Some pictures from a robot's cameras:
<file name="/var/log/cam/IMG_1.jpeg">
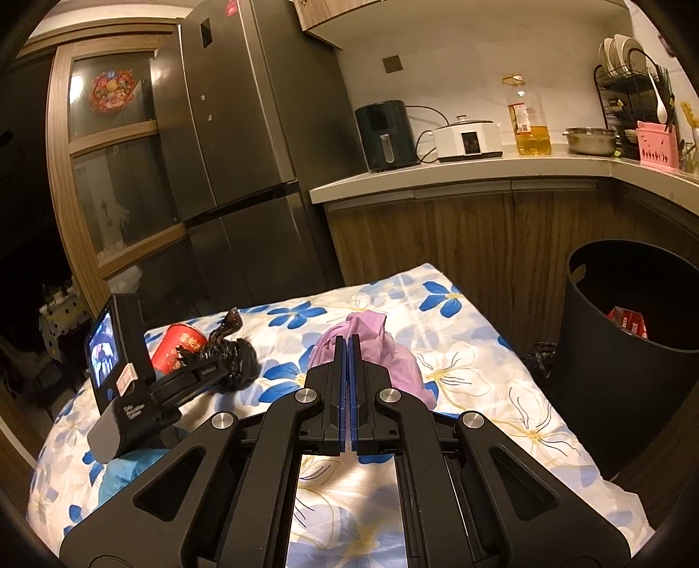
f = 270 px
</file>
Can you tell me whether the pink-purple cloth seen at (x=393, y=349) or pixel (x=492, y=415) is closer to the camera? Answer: The pink-purple cloth seen at (x=393, y=349).
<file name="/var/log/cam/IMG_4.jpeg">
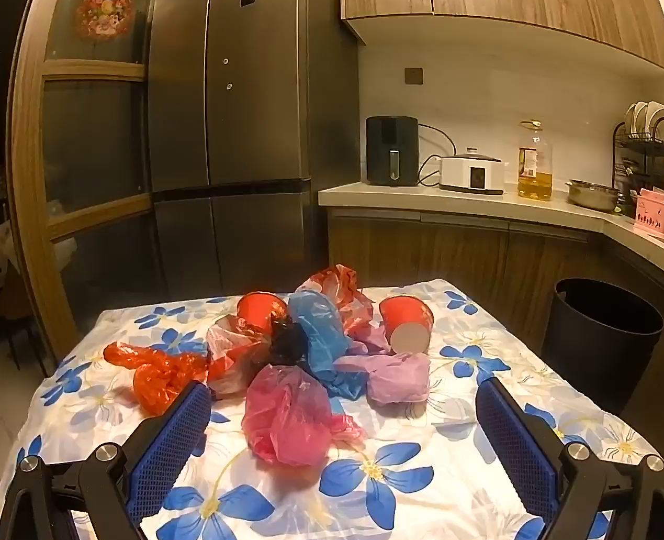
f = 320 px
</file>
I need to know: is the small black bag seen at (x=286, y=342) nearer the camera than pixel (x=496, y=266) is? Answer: Yes.
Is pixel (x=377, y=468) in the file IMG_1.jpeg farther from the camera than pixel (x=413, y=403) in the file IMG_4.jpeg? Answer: No.
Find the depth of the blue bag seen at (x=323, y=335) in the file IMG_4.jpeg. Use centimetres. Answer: Approx. 33.1 cm.
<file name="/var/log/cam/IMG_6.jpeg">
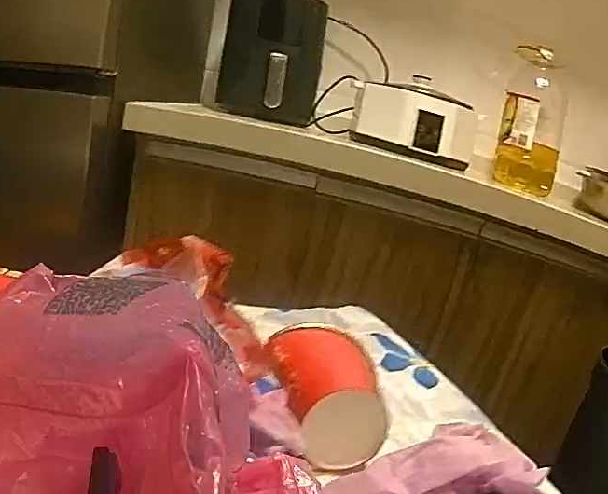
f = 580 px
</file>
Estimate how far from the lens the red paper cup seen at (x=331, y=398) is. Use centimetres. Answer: Approx. 29.7 cm.
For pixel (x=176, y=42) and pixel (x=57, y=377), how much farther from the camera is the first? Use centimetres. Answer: Approx. 104.4 cm.
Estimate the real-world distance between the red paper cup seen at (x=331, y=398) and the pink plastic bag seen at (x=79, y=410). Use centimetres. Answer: Approx. 20.8 cm.
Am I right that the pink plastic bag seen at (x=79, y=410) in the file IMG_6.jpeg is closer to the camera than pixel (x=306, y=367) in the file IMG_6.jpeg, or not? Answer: Yes.
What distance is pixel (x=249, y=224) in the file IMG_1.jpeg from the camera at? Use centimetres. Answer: Approx. 89.0 cm.
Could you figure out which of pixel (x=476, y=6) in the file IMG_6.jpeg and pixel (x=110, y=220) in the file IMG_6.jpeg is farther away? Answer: Pixel (x=476, y=6) in the file IMG_6.jpeg.
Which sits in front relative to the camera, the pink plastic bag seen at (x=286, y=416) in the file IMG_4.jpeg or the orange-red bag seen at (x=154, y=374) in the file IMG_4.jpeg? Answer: The pink plastic bag.
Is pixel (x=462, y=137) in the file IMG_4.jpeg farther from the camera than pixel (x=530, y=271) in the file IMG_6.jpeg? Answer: Yes.
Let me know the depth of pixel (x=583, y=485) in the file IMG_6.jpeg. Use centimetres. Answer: Approx. 41.7 cm.
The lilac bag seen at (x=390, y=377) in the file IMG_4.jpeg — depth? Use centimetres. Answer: Approx. 32.1 cm.
